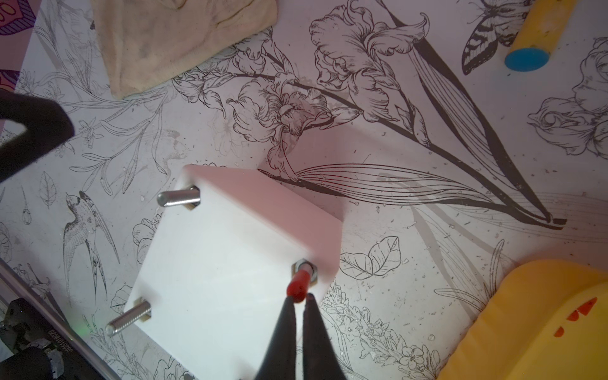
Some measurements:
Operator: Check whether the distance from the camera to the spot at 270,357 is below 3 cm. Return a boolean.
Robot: false
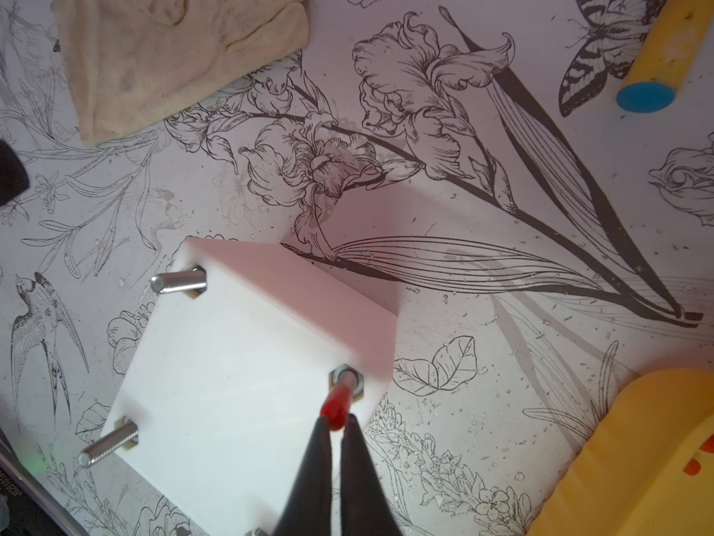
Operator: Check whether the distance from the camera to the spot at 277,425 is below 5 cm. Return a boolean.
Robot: false
